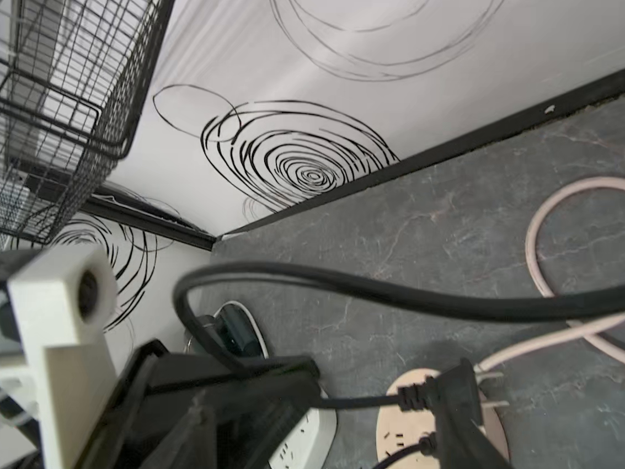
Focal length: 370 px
Q1. Depth reading at the spot at (87, 11)? Answer in a sentence.
A1. Judging by eye, the spot at (87, 11) is 34.1 cm from the camera.

Q2. More than 40 cm between the camera and the spot at (622, 425)? Return a boolean.
A2. False

Q3. The spot at (604, 156) — depth? Answer in a sentence.
A3. In camera coordinates, the spot at (604, 156) has a depth of 28.4 cm.

